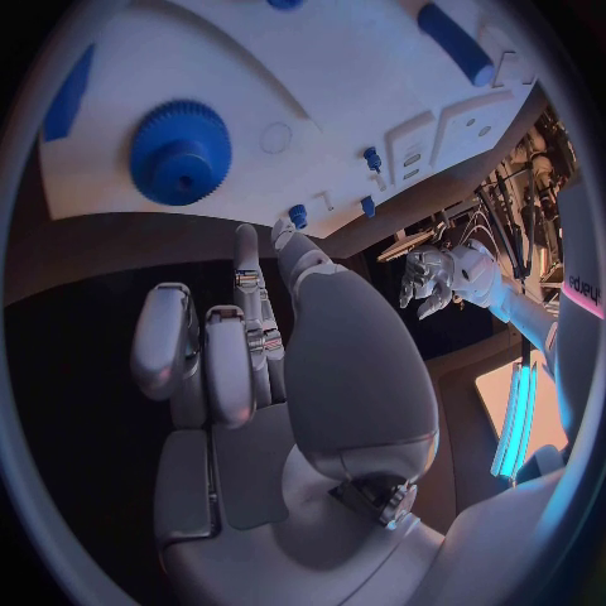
Please tell me the depth of point (388, 133) as seen from the camera. Round it. Say it as you would aloud.
=> Twelve centimetres.
camera to point (330, 183) distance pls
Round it. Say it as you would aloud.
=> Eighteen centimetres.
Tell which is farther away: point (422, 174) or point (448, 362).
=> Point (448, 362).
How far off is point (314, 143) from whoever took this picture? Round it. Say it as you would aloud.
=> Twelve centimetres.
What's the straight distance from point (388, 133) over to point (448, 362)? Round it. Say it as you would aloud.
=> Three hundred thirty-four centimetres.
distance camera point (441, 380)
Round it. Say it as you would aloud.
=> One hundred ninety-five centimetres.
